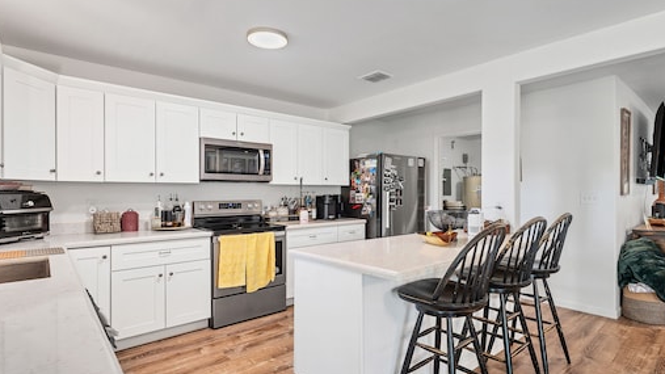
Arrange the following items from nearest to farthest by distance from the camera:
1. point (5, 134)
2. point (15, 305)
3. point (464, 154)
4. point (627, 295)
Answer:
point (15, 305)
point (5, 134)
point (627, 295)
point (464, 154)

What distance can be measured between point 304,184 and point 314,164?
277 mm

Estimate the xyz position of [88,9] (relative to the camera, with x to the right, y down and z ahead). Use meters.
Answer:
(-1.56, -1.14, 2.56)

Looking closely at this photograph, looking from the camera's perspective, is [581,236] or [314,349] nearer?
[314,349]

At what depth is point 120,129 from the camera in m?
3.37

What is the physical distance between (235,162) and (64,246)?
164 cm

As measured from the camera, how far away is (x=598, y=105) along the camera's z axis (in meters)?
3.51

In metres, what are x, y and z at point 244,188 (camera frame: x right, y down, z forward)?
(-0.99, 0.02, 4.36)

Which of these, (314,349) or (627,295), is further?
(627,295)

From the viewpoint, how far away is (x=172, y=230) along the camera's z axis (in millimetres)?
3530

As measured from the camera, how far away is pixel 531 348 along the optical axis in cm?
217

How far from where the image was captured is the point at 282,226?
3880 mm

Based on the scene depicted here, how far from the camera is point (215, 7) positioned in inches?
97.5

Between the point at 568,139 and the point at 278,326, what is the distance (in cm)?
350

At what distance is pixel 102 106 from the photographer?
10.8ft

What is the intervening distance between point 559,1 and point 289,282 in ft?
10.9

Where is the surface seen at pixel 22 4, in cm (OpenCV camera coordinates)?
(-192, -113, 251)

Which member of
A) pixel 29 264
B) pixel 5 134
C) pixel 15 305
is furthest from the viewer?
pixel 5 134

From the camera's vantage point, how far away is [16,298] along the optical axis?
1158 mm

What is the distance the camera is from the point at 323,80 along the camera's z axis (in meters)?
3.91

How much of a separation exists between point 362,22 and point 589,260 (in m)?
3.19

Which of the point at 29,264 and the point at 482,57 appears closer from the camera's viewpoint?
the point at 29,264

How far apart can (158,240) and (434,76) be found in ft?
9.77
